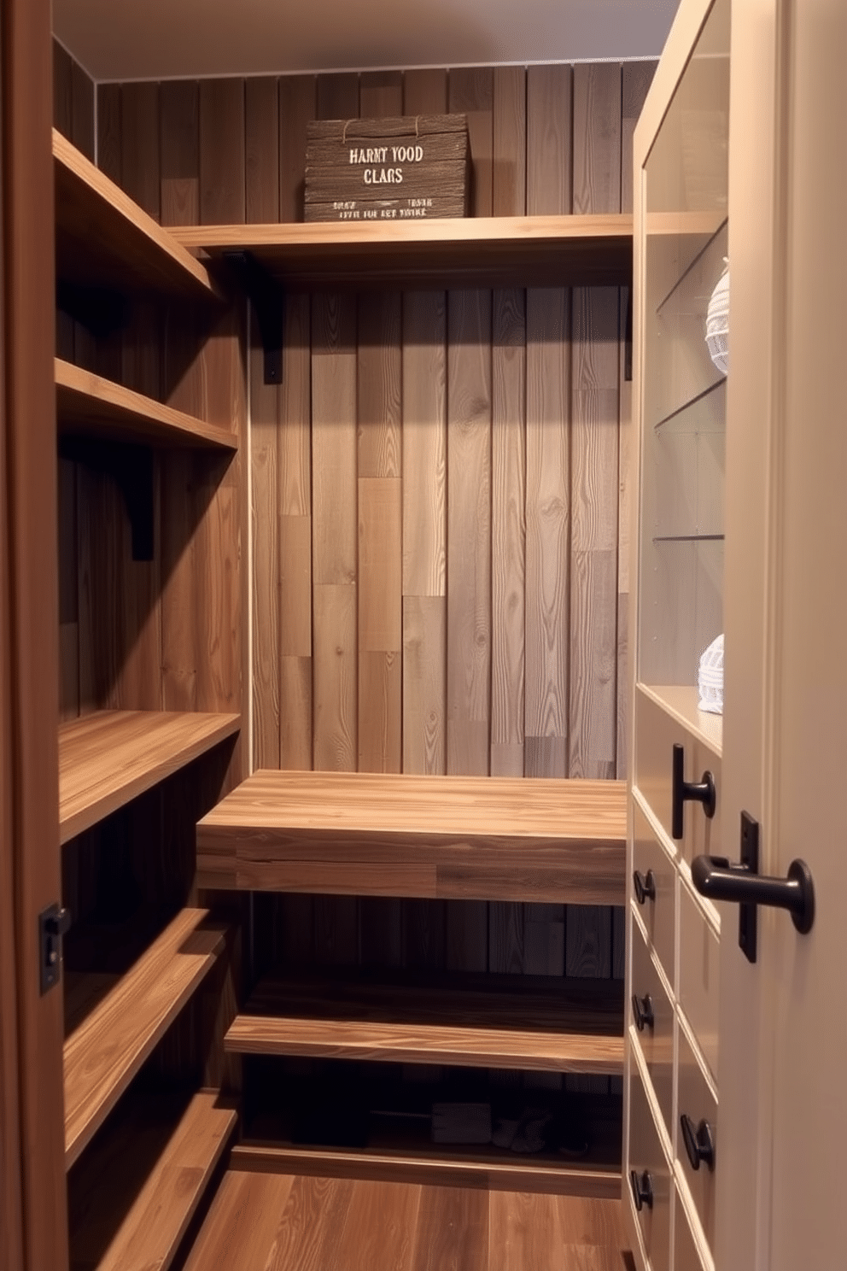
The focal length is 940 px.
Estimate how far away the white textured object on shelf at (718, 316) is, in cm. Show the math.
Opposite edges: (725, 257), (724, 374)
True size ≈ 14.9 cm
Size in the image = √((725 - 724)² + (374 - 257)²) = 117 px
Depth = focal length × true size / size in the image = 940 × 14.9 / 117 = 119.7 cm
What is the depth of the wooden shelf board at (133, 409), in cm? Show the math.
Opposite edges: (54, 370), (237, 449)
True size ≈ 36.8 cm
Size in the image = √((237 - 54)² + (449 - 370)²) = 199 px
Depth = focal length × true size / size in the image = 940 × 36.8 / 199 = 173.8 cm
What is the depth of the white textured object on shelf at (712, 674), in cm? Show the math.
Opposite edges: (719, 634), (719, 714)
True size ≈ 10.8 cm
Size in the image = 714 - 634 = 80 px
Depth = focal length × true size / size in the image = 940 × 10.8 / 80 = 126.9 cm
